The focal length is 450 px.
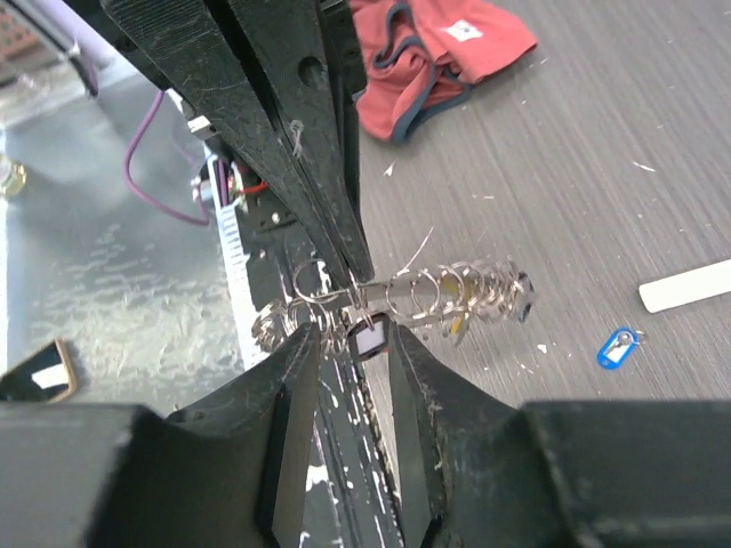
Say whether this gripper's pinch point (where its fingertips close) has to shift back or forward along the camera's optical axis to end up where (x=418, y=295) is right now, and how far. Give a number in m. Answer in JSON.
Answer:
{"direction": "forward", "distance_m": 0.056}

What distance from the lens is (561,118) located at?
543 millimetres

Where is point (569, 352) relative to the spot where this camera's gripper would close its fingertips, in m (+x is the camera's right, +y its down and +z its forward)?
(0.221, 0.058, 0.316)

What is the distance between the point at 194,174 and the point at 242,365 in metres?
0.285

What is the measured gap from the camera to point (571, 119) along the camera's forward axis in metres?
0.539

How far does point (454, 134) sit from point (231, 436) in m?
0.571

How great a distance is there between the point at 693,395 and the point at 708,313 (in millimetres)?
85

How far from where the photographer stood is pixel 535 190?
52.3cm

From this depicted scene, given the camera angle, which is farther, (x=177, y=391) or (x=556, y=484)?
(x=177, y=391)

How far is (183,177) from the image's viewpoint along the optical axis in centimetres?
63.2

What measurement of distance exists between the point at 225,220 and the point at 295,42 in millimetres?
497

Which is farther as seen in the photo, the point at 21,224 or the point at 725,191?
the point at 21,224

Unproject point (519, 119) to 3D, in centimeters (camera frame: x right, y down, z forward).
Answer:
(19.8, -19.9, 55.4)

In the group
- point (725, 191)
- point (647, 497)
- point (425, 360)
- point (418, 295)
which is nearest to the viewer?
point (647, 497)

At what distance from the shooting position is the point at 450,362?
0.487 meters

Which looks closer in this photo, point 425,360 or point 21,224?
point 425,360

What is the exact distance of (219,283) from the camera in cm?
57.1

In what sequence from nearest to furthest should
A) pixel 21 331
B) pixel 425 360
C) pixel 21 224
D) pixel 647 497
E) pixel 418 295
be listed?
pixel 647 497 < pixel 425 360 < pixel 418 295 < pixel 21 331 < pixel 21 224

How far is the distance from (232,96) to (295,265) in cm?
43.0

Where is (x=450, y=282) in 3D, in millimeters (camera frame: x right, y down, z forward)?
(42, 2, 207)

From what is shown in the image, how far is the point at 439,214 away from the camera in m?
0.539

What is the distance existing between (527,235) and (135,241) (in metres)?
0.512

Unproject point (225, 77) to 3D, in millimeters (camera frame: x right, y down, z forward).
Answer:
(-38, -58, 127)

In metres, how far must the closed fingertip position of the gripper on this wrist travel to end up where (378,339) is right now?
0.050

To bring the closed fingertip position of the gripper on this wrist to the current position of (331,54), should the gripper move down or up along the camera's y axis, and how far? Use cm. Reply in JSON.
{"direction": "up", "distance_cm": 9.2}

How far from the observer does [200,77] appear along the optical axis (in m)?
0.125

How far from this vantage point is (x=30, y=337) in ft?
1.994
